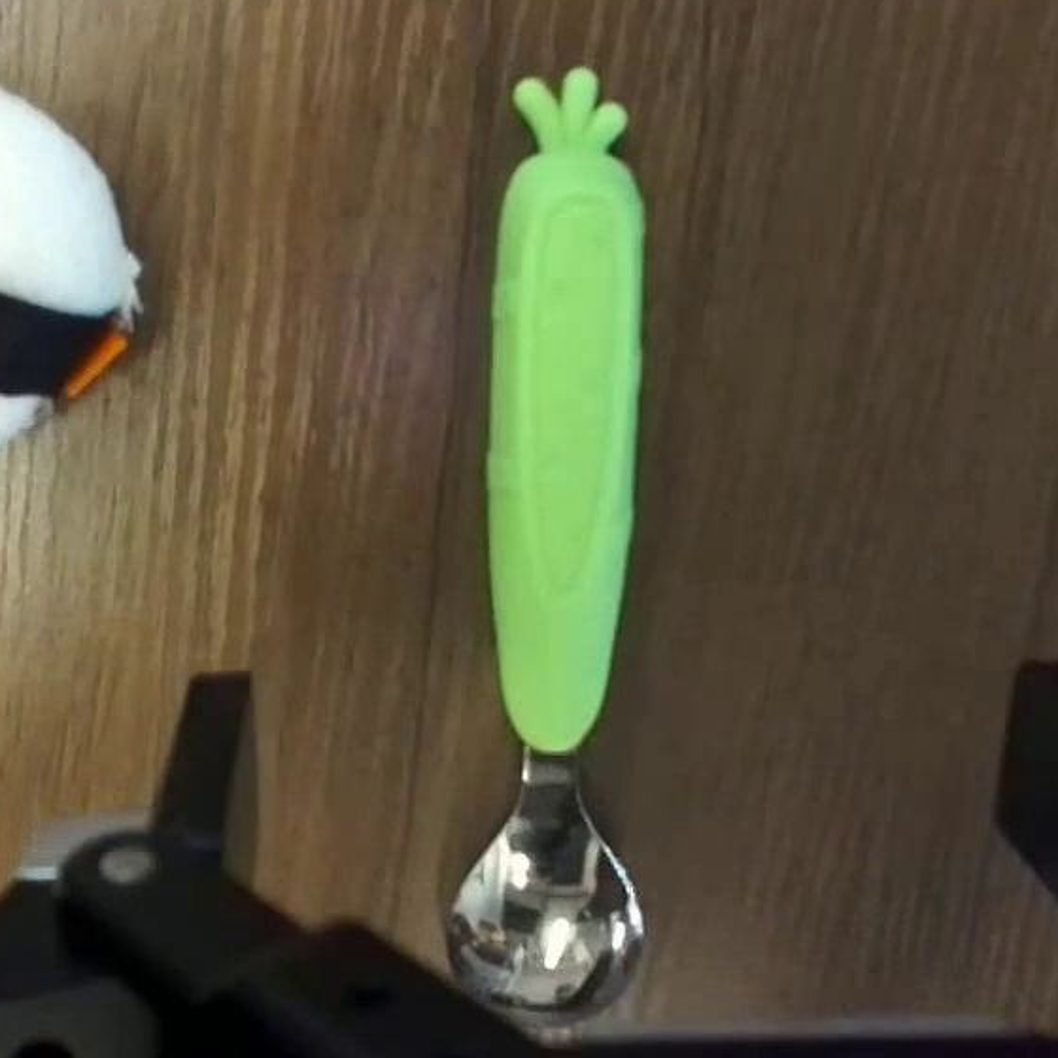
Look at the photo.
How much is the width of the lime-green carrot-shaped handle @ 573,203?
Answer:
0.02 m
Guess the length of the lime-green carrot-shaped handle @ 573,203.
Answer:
0.10 m
